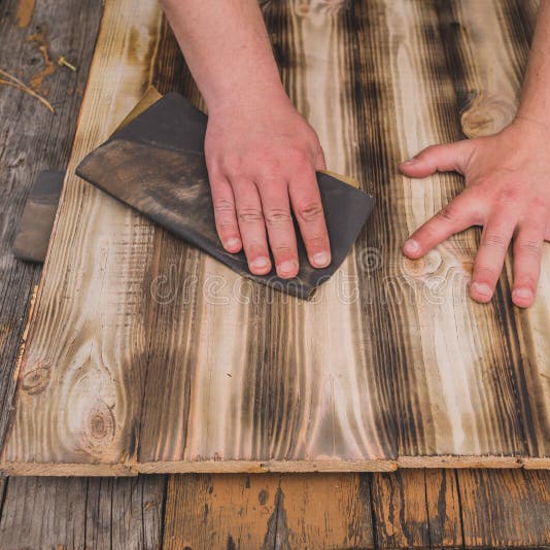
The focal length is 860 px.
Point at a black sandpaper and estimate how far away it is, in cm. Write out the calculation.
Location: (185, 193)
Edge pixels: (101, 145), (348, 252)
Span in pixels = √((348 - 101)² + (252 - 145)²) = 269 px
Physical span ≈ 24.5 cm
Depth = focal length · physical span / span in pixels = 860 · 24.5 / 269 = 78.3 cm
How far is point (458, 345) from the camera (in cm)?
73.9
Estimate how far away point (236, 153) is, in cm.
77.7
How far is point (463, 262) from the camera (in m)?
0.784
